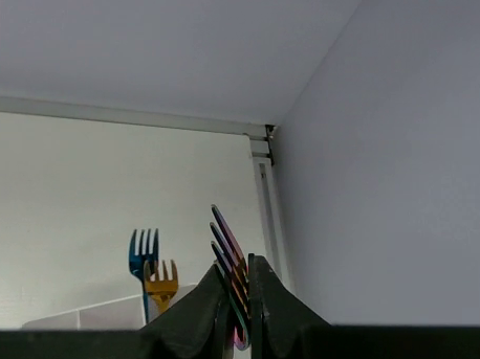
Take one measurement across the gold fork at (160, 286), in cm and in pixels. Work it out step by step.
Actual size ≈ 2.6 cm
Edges: (144, 288), (178, 285)
Apparent size = √((178 - 144)² + (288 - 285)²) = 34 px
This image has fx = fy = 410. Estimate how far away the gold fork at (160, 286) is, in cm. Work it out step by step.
Distance = focal length · actual size / apparent size = 410 · 2.6 / 34 = 31.4 cm
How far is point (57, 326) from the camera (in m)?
0.34
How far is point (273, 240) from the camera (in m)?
0.55
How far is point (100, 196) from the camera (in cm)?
48.3
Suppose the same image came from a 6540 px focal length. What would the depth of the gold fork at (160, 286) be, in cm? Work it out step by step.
Distance = focal length · actual size / apparent size = 6540 · 2.6 / 34 = 500.1 cm
